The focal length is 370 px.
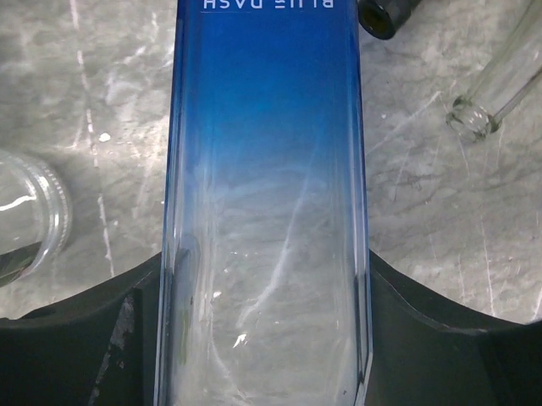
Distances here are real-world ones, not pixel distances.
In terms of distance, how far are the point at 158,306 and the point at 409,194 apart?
0.222 metres

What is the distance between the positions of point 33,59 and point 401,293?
0.285 meters

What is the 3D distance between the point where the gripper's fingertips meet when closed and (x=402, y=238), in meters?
0.165

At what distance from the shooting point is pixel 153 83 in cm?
26.2

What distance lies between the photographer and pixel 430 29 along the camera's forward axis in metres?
0.266

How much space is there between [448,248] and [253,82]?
23.4 cm

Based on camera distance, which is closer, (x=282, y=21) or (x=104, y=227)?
(x=282, y=21)

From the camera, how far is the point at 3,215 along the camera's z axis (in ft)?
0.869

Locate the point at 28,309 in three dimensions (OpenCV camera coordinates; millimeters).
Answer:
(-177, 78, 273)

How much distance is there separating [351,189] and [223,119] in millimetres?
44

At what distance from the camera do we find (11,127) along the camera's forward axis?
26.0cm

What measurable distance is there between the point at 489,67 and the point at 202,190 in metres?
0.214

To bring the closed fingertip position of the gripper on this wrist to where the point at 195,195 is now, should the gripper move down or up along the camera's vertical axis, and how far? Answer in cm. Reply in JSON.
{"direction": "up", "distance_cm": 2.0}

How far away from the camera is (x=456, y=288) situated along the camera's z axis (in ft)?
0.934

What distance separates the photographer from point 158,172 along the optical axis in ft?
0.877

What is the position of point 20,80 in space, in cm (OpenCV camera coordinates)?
(-17.3, -8.5, 25.8)

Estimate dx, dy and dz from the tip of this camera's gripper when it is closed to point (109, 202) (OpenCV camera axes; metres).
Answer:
(-0.116, -0.018, 0.118)

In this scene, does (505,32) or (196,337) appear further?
(505,32)

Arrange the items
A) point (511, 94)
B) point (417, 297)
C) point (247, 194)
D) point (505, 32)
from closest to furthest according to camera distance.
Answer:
point (417, 297), point (247, 194), point (511, 94), point (505, 32)

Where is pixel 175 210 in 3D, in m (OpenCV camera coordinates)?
(-0.028, 0.002, 0.108)

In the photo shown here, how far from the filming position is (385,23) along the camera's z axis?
0.211 metres

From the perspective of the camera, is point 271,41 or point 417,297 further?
point 271,41

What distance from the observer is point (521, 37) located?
0.728 feet

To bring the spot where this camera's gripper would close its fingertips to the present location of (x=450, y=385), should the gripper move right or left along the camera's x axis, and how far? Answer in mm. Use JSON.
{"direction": "right", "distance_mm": 29}

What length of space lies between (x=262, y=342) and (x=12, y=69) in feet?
0.881

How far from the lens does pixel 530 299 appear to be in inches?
11.36

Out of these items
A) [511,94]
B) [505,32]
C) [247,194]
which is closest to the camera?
[247,194]
